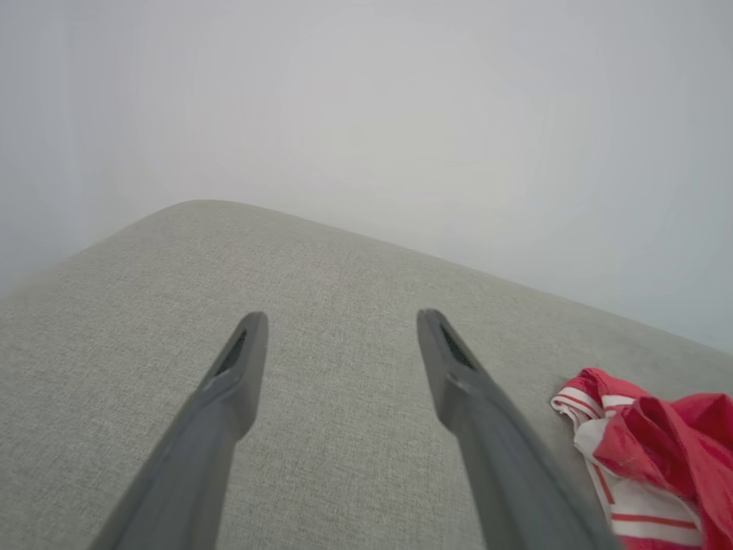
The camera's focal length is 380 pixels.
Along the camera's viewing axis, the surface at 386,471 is 8.9 in out.
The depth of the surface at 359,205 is 26.0 in.
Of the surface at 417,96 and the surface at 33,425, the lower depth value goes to the surface at 33,425.
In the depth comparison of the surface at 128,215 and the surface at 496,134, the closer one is the surface at 496,134.
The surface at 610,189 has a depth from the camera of 23.8 in.
